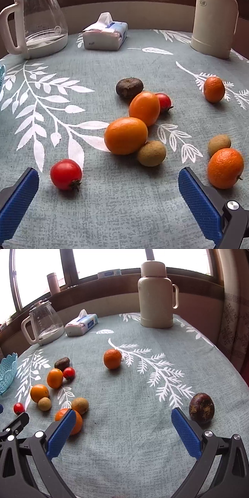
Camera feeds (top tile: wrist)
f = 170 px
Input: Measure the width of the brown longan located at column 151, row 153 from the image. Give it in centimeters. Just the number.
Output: 2.9
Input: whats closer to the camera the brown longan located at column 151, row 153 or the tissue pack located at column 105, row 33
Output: brown longan
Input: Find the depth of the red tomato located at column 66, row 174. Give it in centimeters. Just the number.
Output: 14.1
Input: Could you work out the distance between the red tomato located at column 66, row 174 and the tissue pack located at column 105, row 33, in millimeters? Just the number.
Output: 351
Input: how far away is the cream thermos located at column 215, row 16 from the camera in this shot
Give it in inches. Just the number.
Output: 12.5
